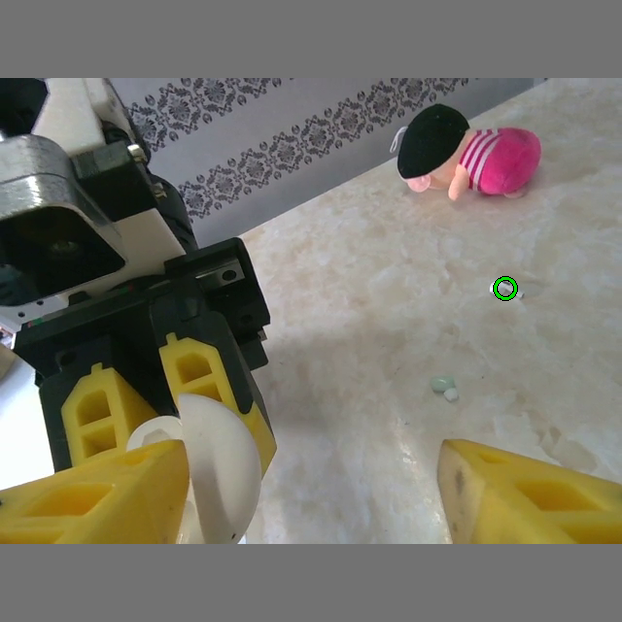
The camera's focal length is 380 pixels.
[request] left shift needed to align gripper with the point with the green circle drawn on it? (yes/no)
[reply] no
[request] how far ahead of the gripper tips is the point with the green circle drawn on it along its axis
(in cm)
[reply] 30.0
